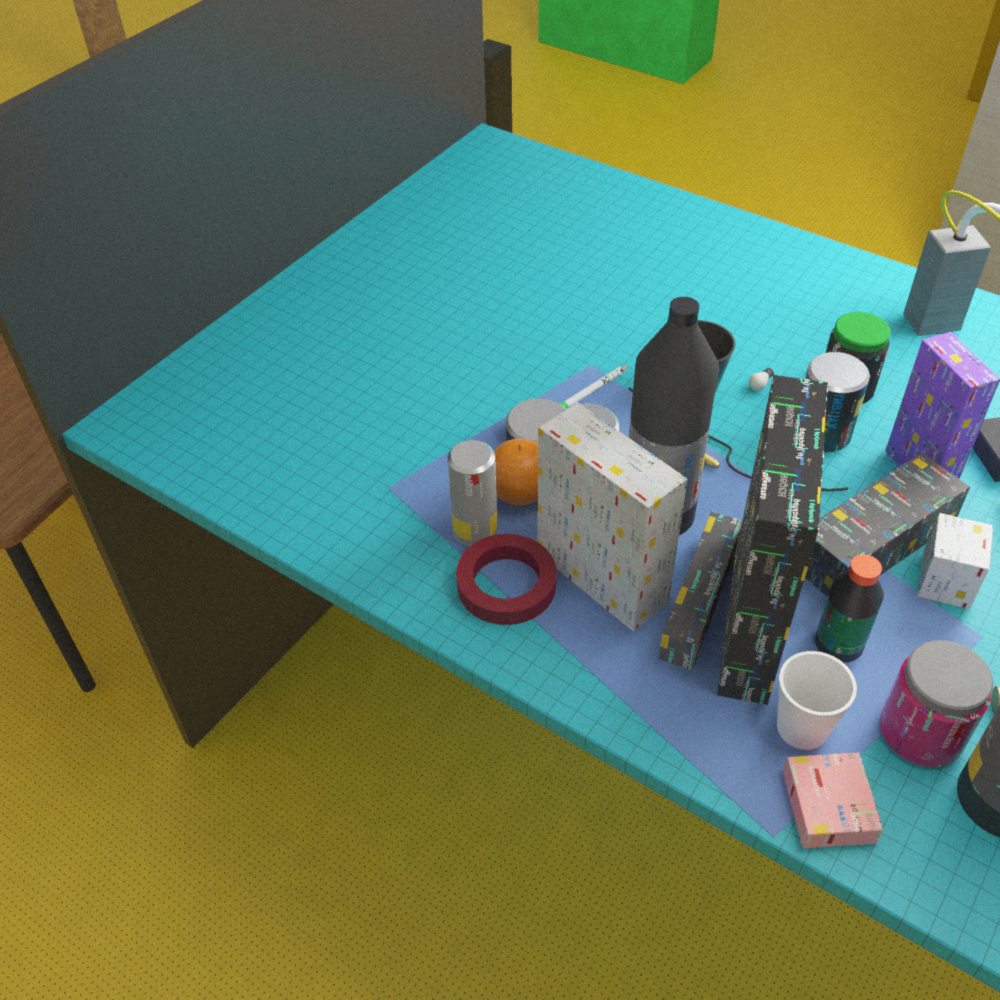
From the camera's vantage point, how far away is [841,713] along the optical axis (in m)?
1.060

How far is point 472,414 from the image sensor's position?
1.468 metres

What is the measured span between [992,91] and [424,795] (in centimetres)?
200.4

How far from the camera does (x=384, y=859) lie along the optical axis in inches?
74.32

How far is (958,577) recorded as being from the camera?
120.5 cm

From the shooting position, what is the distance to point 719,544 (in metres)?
1.246

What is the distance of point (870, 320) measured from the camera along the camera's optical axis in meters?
1.415

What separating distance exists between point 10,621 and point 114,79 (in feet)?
4.327

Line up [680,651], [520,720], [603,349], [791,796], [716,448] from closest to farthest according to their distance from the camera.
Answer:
[791,796]
[680,651]
[716,448]
[603,349]
[520,720]

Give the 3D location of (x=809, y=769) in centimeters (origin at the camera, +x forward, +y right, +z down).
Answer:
(107.3, 30.0, 26.1)

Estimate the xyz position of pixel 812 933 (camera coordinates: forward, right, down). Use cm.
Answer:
(178.8, 50.5, 70.0)

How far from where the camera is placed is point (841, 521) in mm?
1239

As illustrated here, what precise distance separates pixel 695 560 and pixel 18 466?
48.96 inches

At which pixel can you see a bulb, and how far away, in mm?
(760, 379), 1470 mm

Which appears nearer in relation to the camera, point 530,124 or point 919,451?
point 919,451

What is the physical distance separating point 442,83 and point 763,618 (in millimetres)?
1173

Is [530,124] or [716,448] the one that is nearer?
[716,448]

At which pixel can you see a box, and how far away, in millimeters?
(608, 514), 1134 millimeters

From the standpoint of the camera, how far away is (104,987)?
175.4 cm
